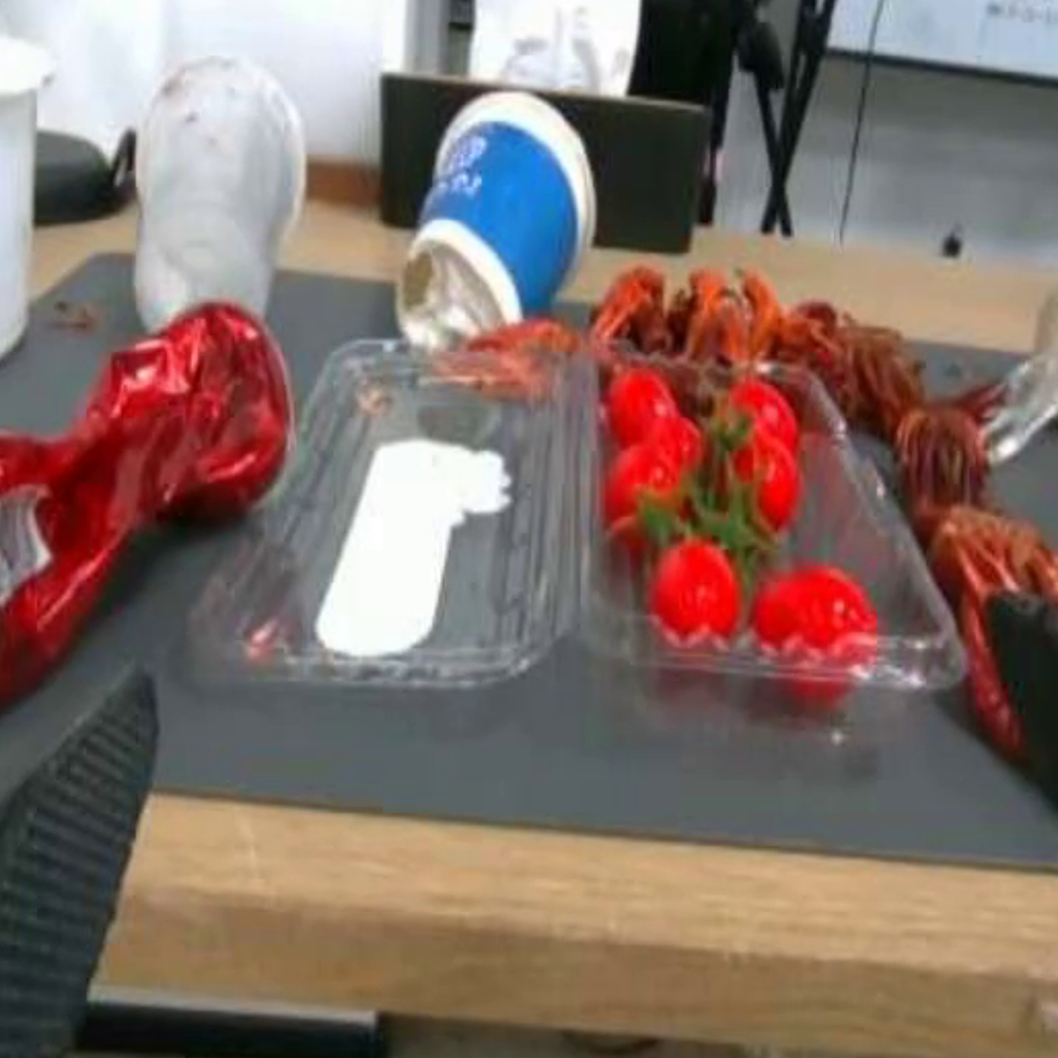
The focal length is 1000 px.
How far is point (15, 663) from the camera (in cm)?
25.9
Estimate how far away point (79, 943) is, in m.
0.10
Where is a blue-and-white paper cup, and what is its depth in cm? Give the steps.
Pixel: (513, 202)
Endpoints: (471, 336), (543, 102)
Size in the image = √((543 − 471)² + (336 − 102)²) = 245 px
True size ≈ 11.6 cm
Distance from the camera = focal length × true size / size in the image = 1000 × 11.6 / 245 = 47.3 cm
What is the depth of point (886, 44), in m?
2.42
